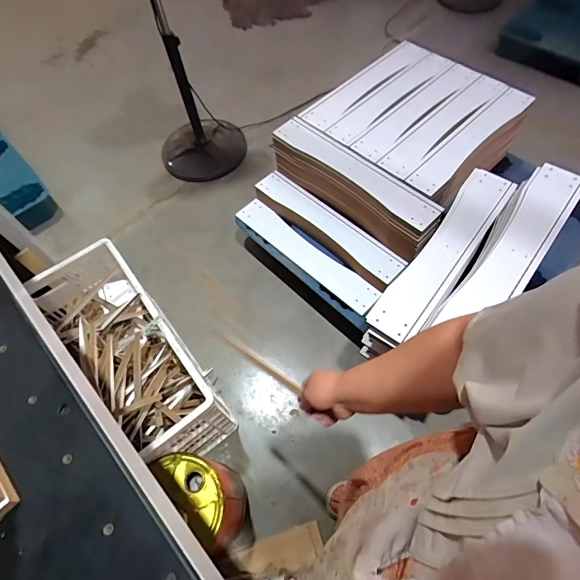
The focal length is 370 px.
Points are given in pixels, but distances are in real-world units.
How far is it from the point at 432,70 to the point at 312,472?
157.2 cm

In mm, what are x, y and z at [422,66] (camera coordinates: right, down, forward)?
(519, -878, 1458)

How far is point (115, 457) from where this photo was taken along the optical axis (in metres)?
0.38

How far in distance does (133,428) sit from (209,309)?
556mm

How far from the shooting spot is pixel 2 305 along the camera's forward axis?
46.1 centimetres

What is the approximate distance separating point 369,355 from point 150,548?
2.939 feet

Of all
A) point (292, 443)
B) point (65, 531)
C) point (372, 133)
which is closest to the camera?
point (65, 531)

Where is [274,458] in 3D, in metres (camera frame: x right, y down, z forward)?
(-0.052, 0.545, 1.202)

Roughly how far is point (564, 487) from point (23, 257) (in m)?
1.43

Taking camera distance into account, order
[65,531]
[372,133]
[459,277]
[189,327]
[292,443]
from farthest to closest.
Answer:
[372,133] → [189,327] → [292,443] → [459,277] → [65,531]

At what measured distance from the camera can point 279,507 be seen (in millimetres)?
1140

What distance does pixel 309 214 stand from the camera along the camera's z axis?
1.33 meters

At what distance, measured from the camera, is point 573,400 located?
17.7 cm

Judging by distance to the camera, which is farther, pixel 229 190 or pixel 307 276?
pixel 229 190

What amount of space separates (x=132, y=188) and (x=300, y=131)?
92.9 cm

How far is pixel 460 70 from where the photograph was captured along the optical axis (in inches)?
57.74

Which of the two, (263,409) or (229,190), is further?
(229,190)

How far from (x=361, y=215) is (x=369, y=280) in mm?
224

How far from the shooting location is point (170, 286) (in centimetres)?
144.9

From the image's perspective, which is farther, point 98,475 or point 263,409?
point 263,409

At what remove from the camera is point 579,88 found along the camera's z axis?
1674 millimetres

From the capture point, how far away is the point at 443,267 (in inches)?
41.54

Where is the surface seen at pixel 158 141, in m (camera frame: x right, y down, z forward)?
(-0.617, -0.698, 1.749)
